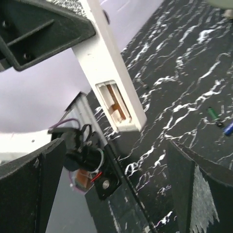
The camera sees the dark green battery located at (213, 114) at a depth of 38.2 cm.
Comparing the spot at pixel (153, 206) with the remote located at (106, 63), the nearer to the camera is the remote located at (106, 63).
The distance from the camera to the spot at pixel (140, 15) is 69.5 cm.
